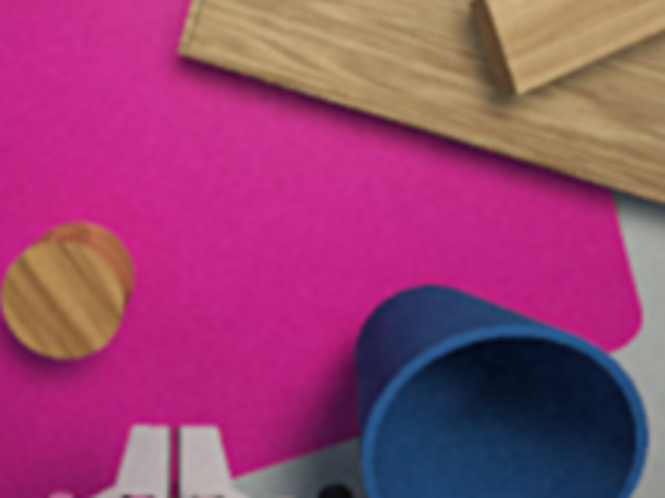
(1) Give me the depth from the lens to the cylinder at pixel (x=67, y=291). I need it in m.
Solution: ~0.221 m
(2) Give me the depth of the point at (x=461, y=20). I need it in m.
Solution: ~0.250 m
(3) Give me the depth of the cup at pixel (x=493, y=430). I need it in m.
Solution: ~0.263 m
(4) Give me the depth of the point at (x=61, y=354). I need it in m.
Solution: ~0.225 m
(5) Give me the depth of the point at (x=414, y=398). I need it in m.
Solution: ~0.279 m
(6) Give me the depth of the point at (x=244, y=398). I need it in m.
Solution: ~0.273 m
